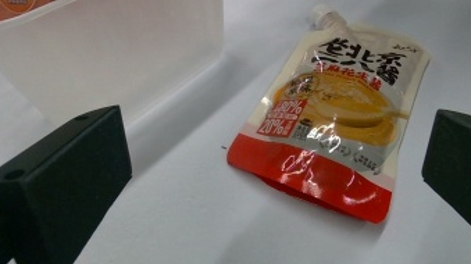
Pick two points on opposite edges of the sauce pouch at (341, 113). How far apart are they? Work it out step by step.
Real size ~ 8.9 cm
Edge pixels: (270, 87), (401, 136)
Size in the image = sqrt((401 - 270)**2 + (136 - 87)**2) = 140 px
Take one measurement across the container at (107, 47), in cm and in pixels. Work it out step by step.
Real size ~ 12.5 cm
Edge pixels: (15, 84), (221, 14)
Size in the image = sqrt((221 - 15)**2 + (84 - 14)**2) = 218 px
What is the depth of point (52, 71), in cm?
14.4
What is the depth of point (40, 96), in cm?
15.4
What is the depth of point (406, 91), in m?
0.198
